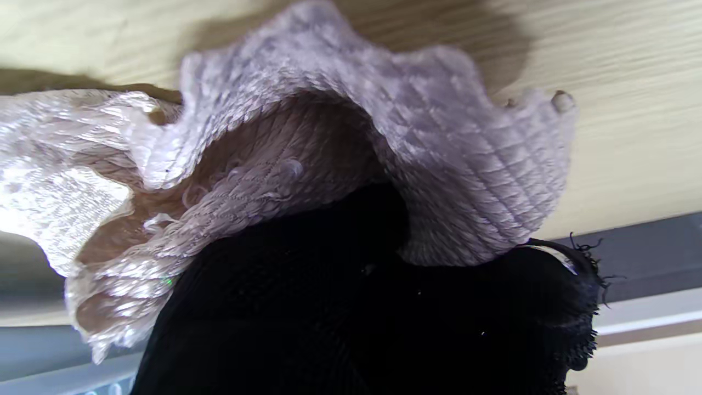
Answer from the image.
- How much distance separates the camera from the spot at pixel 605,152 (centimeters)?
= 13.5
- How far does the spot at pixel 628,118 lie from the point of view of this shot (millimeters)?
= 107
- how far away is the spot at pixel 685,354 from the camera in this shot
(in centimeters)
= 33.7
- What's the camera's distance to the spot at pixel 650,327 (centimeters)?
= 35.3
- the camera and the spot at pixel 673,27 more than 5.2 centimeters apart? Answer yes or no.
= Yes.
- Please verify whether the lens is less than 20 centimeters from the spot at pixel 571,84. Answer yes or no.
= Yes.
